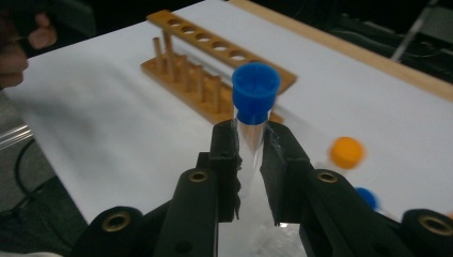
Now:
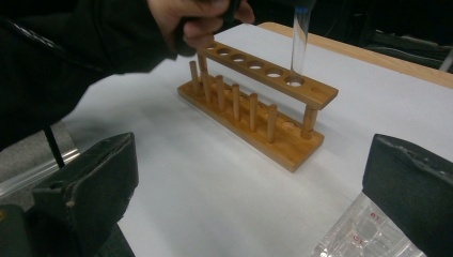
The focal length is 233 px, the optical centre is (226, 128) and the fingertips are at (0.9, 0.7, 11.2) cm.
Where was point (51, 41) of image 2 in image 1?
out of view
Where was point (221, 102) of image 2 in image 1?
[186, 82]
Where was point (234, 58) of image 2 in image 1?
[199, 37]
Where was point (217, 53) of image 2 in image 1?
[182, 30]
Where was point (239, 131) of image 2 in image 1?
[203, 111]
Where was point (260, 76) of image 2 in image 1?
[224, 58]
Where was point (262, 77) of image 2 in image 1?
[226, 59]
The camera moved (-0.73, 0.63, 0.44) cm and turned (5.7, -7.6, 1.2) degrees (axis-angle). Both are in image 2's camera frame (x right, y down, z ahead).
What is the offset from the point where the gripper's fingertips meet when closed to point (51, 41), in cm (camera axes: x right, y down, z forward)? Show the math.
Match in image 1: out of view, so can't triangulate
Estimated depth ≈ 23.4 cm
Right of the camera = (x - centre x) × depth / focal length = (51 - 226) × 23.4 / 233 = -17.6 cm
Down from the camera = (y - centre y) × depth / focal length = (41 - 128) × 23.4 / 233 = -8.7 cm
Offset = (right, down, depth) - fingertips = (-17.6, -8.7, 23.4) - (0.9, 0.7, 11.2) = (-18.5, -9.4, 12.2) cm
Is that point where the fingertips would close? no
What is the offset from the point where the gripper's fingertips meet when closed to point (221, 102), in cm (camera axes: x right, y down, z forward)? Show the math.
Match in image 1: (186, 82)
Lens distortion: small
Without the rotation = (186, 82) rotated by (-5.7, 7.6, -1.2) degrees = (217, 107)
Disparity in y = 107 - 102 = 5 px, too small to triangulate
Estimated depth ≈ 33.5 cm
Right of the camera = (x - centre x) × depth / focal length = (221 - 226) × 33.5 / 233 = -0.7 cm
Down from the camera = (y - centre y) × depth / focal length = (102 - 128) × 33.5 / 233 = -3.7 cm
Offset = (right, down, depth) - fingertips = (-0.7, -3.7, 33.5) - (0.9, 0.7, 11.2) = (-1.6, -4.4, 22.3) cm
Is that point where the fingertips would close? no
